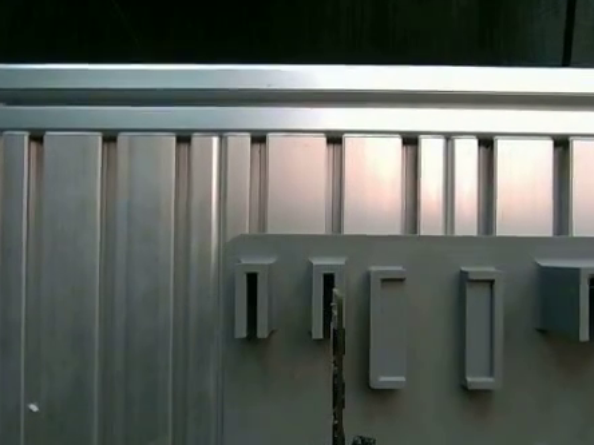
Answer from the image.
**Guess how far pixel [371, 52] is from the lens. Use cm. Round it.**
111 cm

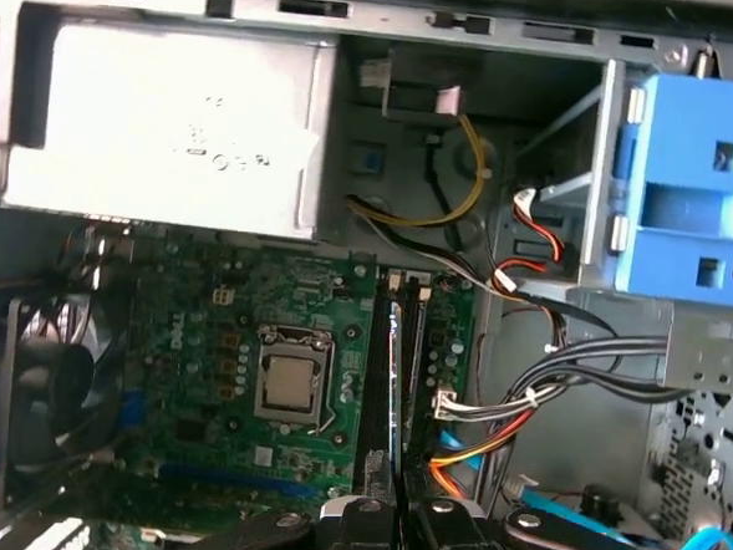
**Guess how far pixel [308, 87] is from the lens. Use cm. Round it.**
19 cm

